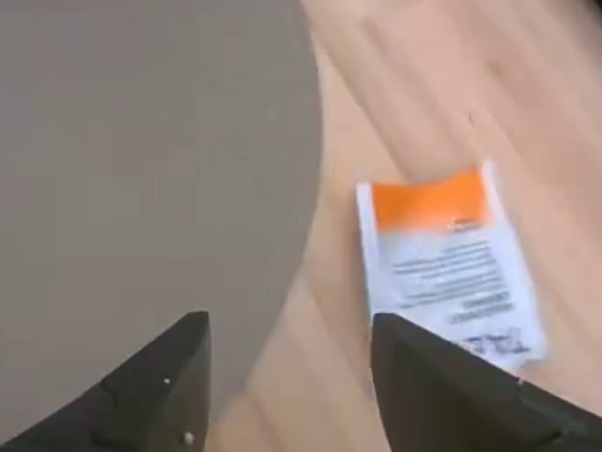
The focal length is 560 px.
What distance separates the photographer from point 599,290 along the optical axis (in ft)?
0.738

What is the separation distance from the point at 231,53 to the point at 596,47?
163 millimetres

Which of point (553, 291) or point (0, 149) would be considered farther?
point (553, 291)

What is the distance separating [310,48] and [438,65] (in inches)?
2.17

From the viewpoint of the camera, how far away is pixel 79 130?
0.661ft

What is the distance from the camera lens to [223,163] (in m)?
0.209

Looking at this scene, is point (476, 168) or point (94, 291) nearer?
point (94, 291)

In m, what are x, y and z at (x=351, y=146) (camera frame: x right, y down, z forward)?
(0.019, -0.031, 0.223)

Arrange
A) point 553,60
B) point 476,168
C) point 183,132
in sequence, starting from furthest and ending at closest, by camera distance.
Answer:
1. point 553,60
2. point 476,168
3. point 183,132

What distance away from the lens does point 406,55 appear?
0.792 feet

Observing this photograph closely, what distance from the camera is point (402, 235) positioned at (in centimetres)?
21.6

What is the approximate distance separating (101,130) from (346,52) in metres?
0.105

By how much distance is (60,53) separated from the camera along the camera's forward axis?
0.209m

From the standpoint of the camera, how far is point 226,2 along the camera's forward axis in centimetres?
23.1

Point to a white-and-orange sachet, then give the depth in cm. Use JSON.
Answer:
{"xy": [448, 264], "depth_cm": 21.6}

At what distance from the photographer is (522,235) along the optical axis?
8.90 inches

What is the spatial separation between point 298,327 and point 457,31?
0.484 ft

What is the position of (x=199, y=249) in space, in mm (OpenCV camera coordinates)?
(-37, 8, 197)
